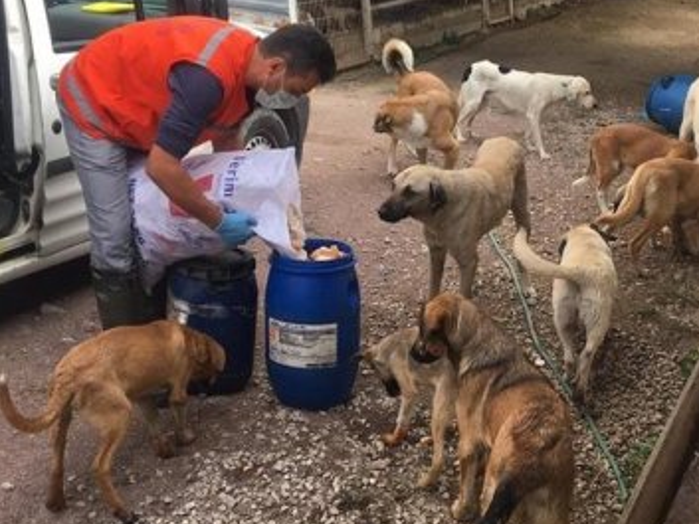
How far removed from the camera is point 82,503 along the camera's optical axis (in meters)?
3.97

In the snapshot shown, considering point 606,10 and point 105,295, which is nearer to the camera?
point 105,295

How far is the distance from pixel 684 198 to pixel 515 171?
1135mm

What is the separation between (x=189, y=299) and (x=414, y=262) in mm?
2338

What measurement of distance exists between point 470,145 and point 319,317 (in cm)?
538

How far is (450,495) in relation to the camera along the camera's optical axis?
4.02 meters

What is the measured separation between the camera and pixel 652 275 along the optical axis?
20.9ft

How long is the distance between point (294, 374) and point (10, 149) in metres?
1.79

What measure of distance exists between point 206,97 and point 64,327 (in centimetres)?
207

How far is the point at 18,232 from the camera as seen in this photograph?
16.1 feet

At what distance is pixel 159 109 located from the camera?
4189 mm

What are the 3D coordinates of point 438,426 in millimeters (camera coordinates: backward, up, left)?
(-4005, -677, -368)

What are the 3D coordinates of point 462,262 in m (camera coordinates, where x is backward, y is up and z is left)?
(-5.49, 0.00, -0.64)

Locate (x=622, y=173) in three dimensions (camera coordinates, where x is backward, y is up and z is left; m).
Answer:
(-8.11, 0.75, -2.31)

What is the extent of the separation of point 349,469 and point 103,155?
68.0 inches

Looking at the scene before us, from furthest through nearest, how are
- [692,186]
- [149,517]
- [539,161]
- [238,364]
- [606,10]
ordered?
1. [606,10]
2. [539,161]
3. [692,186]
4. [238,364]
5. [149,517]

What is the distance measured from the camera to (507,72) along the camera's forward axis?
364 inches

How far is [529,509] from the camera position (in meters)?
3.22

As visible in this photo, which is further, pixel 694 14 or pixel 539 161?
pixel 694 14

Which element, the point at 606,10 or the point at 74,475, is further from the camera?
the point at 606,10

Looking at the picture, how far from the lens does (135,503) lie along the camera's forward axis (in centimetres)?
398

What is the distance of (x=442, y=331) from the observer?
382 cm

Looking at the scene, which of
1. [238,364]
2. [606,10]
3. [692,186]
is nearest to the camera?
[238,364]
